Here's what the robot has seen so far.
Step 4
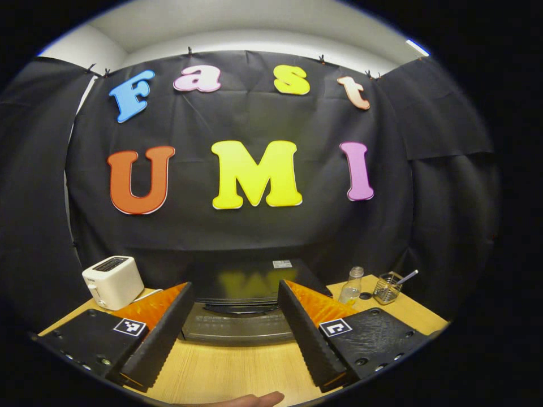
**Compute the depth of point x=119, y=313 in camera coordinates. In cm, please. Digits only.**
5.4

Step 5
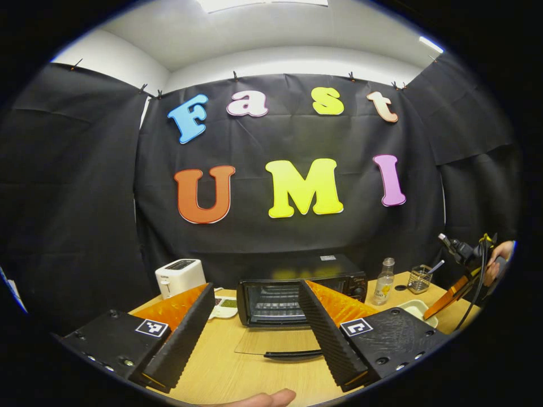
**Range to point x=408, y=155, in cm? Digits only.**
72.9

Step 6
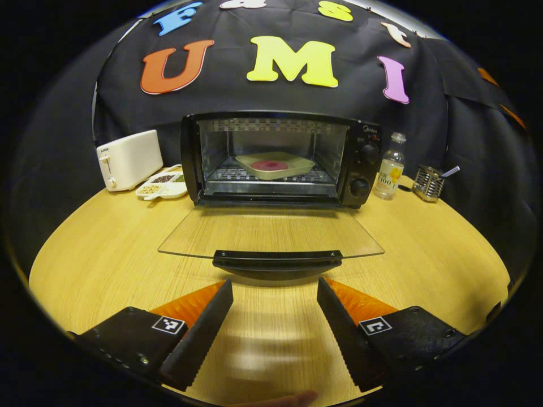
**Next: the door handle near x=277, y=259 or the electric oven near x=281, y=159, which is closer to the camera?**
door handle

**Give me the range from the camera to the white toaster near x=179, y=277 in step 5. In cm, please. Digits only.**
47.9

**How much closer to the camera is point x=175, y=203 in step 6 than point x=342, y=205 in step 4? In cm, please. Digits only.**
35.3

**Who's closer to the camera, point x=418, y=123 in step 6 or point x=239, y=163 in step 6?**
point x=239, y=163 in step 6

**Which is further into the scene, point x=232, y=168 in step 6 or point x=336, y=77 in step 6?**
point x=336, y=77 in step 6

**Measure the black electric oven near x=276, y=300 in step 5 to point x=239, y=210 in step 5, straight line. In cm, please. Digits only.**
43.9

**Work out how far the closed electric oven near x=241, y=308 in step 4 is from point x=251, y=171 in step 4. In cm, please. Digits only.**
50.8

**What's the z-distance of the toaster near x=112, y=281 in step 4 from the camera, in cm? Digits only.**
30.3

